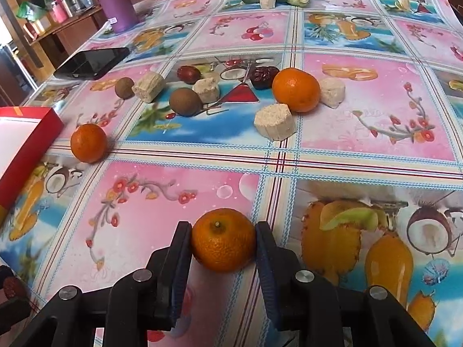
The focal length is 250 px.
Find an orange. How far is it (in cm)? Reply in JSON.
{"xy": [223, 238], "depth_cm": 10.5}
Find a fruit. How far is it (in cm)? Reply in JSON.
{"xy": [88, 143], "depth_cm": 18.4}
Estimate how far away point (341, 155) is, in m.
0.15
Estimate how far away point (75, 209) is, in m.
0.17
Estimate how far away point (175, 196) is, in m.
0.16
